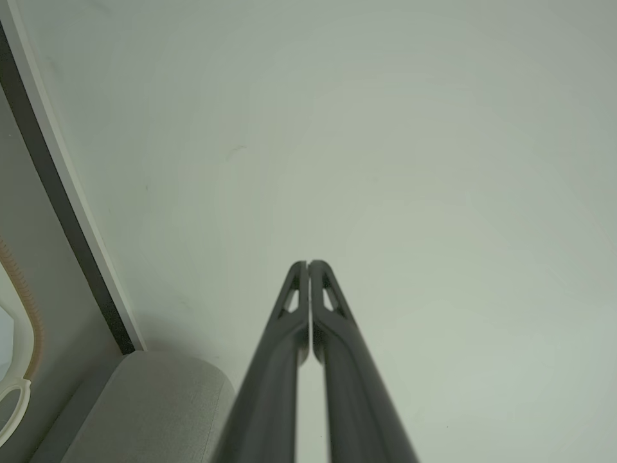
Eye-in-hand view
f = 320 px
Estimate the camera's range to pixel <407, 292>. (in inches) 27.4
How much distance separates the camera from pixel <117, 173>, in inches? 22.3
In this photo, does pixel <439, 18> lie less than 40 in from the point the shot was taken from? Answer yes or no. Yes
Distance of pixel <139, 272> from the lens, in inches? 26.9
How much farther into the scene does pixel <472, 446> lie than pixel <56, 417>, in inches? 18.0
